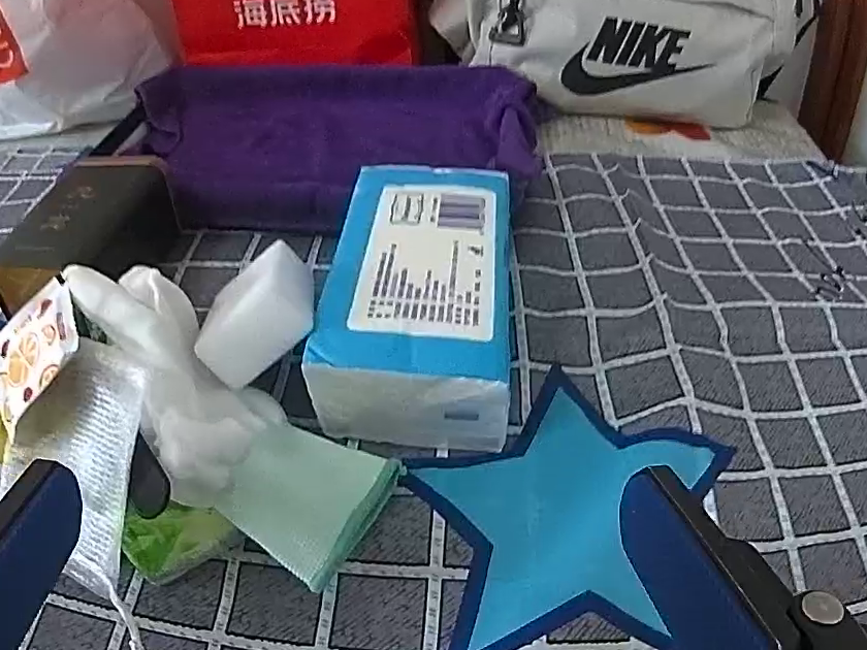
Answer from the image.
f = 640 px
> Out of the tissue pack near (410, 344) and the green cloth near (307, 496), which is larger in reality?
The tissue pack
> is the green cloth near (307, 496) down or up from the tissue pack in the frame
Down
